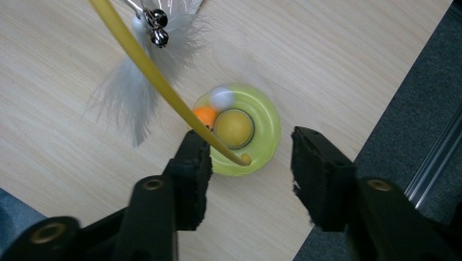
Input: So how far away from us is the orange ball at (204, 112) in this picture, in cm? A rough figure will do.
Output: About 22 centimetres
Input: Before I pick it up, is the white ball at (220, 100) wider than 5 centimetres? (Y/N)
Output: N
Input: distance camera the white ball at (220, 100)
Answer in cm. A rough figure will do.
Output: About 22 centimetres
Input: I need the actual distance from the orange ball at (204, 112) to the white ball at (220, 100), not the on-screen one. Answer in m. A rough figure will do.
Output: About 0.02 metres
